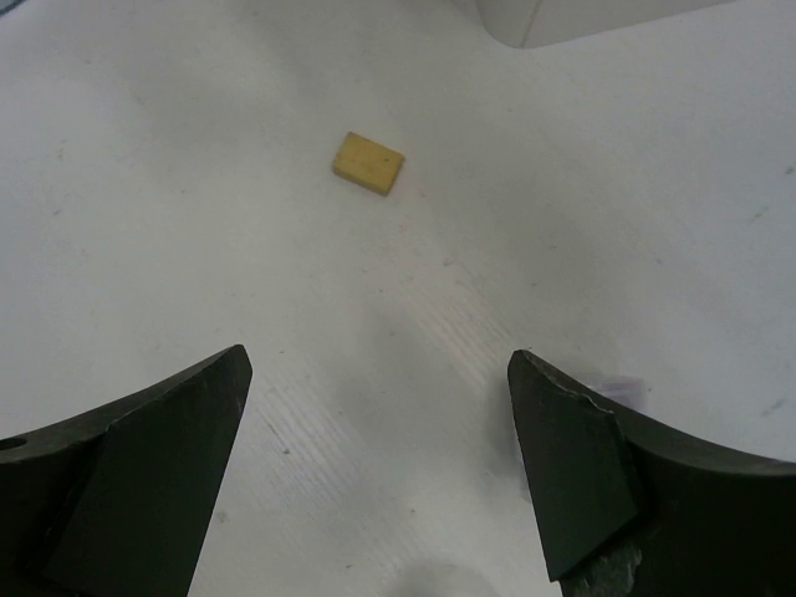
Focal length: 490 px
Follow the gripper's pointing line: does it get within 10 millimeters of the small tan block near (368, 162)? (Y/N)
N

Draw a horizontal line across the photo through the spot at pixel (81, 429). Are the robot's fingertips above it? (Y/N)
Y.

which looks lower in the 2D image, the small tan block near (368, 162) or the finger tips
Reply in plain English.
In the 2D image, the finger tips appear lower than the small tan block near (368, 162).

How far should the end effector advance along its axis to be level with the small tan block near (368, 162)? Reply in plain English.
Along where the gripper points, the separation between its tips and the small tan block near (368, 162) is 138 millimeters.

